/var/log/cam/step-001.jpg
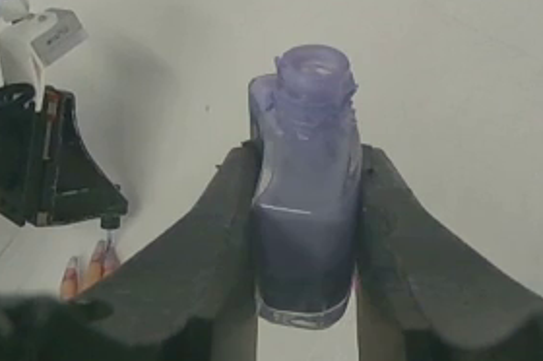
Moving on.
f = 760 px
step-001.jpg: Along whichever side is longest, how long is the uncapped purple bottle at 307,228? 4.8cm
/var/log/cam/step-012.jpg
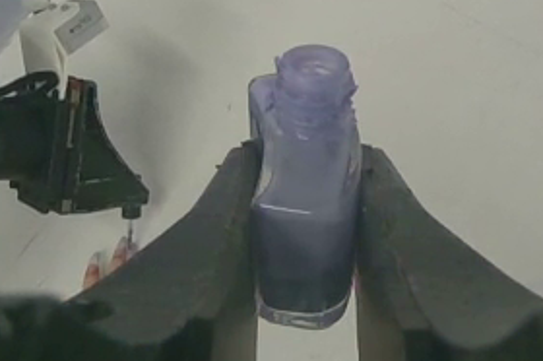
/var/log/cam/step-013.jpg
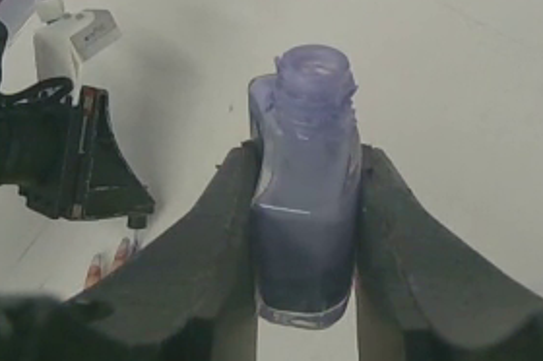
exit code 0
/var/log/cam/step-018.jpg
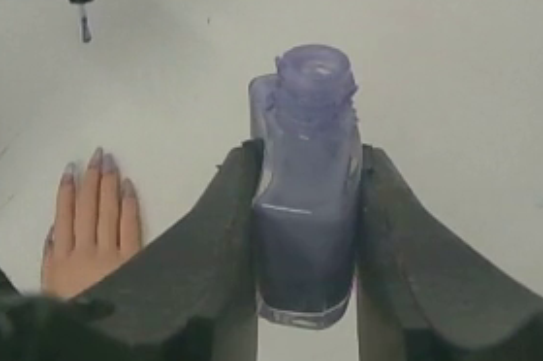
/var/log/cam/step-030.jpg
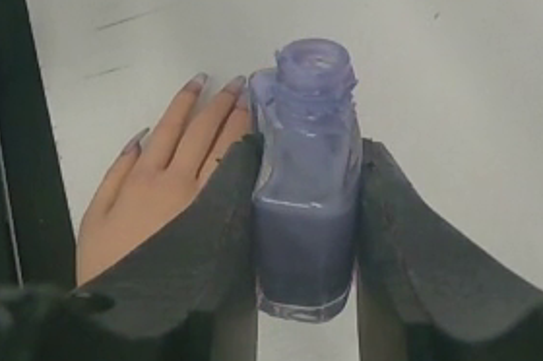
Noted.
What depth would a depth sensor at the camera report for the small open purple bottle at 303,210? 11.6cm
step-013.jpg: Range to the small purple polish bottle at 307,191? 11.9cm
